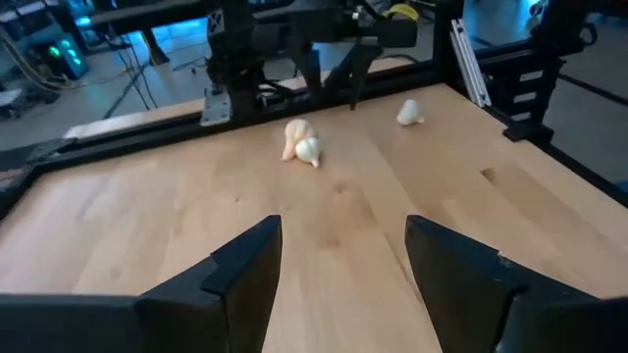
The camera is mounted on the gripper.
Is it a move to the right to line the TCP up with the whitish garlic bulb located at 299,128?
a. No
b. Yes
a
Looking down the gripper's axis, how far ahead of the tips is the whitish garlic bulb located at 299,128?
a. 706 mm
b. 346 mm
b
